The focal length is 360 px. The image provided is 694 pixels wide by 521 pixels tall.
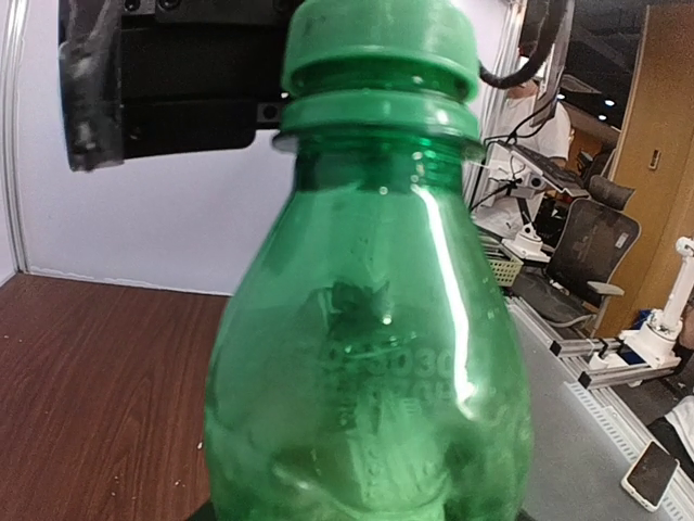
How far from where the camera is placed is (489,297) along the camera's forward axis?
0.203ft

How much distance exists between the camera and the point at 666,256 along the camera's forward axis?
1.832m

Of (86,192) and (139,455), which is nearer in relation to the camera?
(139,455)

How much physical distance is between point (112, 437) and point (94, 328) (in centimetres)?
24.5

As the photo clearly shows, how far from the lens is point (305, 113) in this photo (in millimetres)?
61

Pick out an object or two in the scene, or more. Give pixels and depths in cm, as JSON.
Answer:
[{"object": "bottle", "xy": [369, 359], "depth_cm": 5.4}]

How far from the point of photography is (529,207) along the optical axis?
1.278 m

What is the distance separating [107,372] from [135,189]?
366 mm

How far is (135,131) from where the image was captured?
0.340ft

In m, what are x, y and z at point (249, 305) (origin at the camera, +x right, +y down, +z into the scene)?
(-0.019, 0.006, 0.062)

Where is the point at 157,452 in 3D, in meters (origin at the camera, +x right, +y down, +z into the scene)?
(-0.234, 0.212, 0.351)

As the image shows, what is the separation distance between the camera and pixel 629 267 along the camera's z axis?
2.086 m

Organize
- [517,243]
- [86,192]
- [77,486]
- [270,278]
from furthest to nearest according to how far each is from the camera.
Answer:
[517,243] → [86,192] → [77,486] → [270,278]

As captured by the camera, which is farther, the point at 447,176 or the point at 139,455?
the point at 139,455

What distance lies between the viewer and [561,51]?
51.7 cm

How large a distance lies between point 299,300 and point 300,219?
0.014 meters

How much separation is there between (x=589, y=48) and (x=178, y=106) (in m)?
5.170

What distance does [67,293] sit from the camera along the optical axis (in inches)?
22.43
